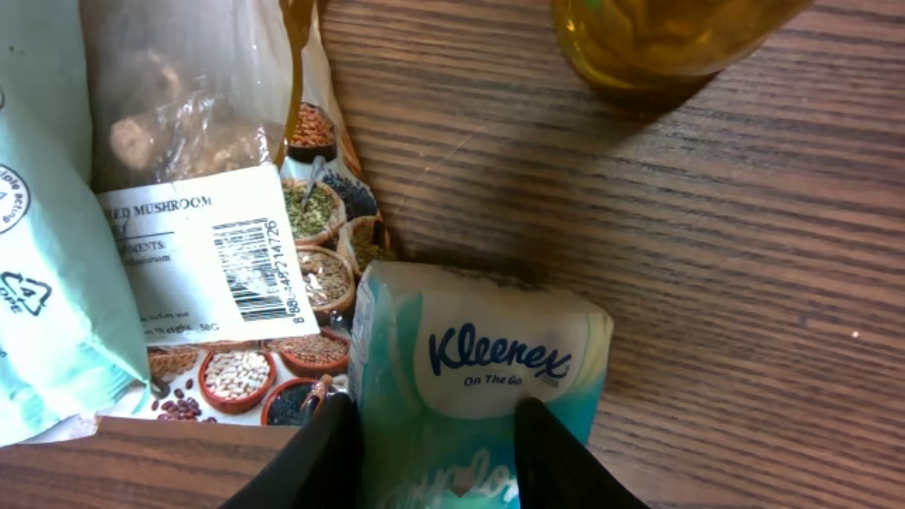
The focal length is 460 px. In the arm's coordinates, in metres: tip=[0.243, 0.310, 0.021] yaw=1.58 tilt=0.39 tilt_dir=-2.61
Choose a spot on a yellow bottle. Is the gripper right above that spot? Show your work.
Yellow bottle: pixel (683, 40)
Going straight down, the gripper lands at: (447, 420)
Gap right in the picture: about 0.042 m
Gap up in the picture: about 0.073 m
Picture right, in the arm's axes = (cos(yaw), sin(yaw)) = (cos(1.58), sin(1.58)) = (-0.009, 1.000)
Picture up, in the arm's axes = (-sin(yaw), cos(yaw)) = (-1.000, -0.009)
Move = gap right * picture right + gap up * picture up = 0.042 * (-0.009, 1.000) + 0.073 * (-1.000, -0.009) = (-0.073, 0.041) m
Goal = tip + move = (0.243, 0.310) + (-0.073, 0.041) = (0.170, 0.351) m
Distance to move = sqrt((-0.073)^2 + 0.041^2) = 0.084 m
Lined up (within 0.02 m)? 0.084 >= 0.02, so no
